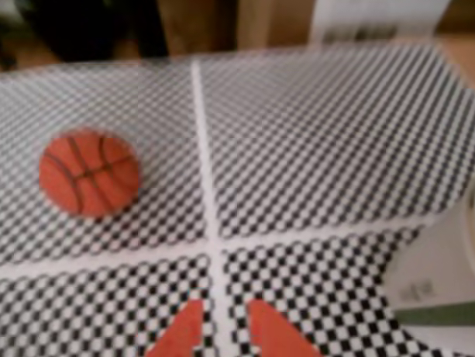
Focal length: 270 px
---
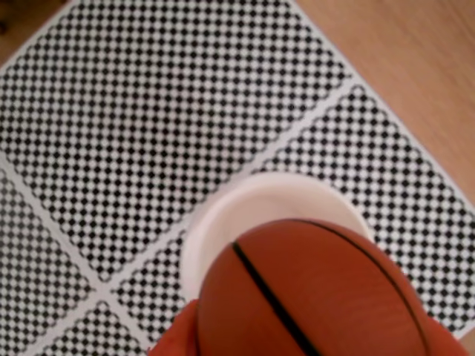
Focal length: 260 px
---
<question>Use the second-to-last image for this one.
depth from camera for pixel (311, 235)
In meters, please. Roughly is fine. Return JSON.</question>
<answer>{"value_m": 0.18}</answer>
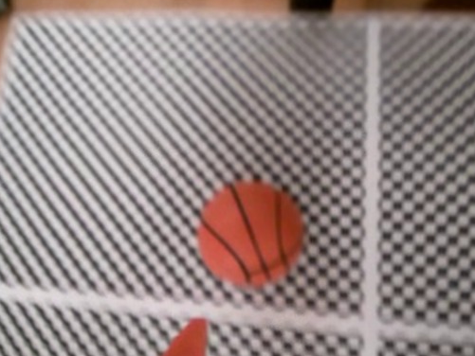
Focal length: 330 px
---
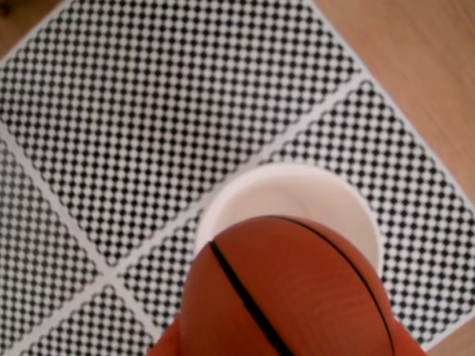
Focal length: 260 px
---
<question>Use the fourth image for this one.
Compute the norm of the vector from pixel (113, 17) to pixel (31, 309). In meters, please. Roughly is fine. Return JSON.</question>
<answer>{"value_m": 0.26}</answer>
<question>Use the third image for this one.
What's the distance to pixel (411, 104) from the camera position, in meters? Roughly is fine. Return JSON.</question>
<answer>{"value_m": 0.21}</answer>
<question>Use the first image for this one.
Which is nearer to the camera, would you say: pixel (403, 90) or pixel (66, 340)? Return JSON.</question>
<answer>{"value": "pixel (66, 340)"}</answer>
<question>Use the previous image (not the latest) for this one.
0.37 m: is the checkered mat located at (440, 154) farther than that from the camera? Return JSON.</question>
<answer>{"value": false}</answer>
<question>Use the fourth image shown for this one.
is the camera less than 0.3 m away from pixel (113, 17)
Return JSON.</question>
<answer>{"value": true}</answer>
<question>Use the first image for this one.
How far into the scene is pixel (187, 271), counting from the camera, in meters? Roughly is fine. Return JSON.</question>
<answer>{"value_m": 0.17}</answer>
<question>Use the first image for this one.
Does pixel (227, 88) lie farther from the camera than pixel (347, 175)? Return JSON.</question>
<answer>{"value": true}</answer>
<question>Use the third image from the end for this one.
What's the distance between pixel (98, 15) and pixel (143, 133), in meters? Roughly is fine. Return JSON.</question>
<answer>{"value_m": 0.10}</answer>
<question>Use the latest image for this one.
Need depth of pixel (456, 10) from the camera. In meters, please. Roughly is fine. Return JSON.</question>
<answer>{"value_m": 0.20}</answer>
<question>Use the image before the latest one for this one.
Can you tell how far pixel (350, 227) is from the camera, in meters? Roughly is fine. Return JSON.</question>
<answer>{"value_m": 0.21}</answer>
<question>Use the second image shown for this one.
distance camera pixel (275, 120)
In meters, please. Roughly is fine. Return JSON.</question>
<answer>{"value_m": 0.21}</answer>
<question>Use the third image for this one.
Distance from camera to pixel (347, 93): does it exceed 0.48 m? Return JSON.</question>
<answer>{"value": false}</answer>
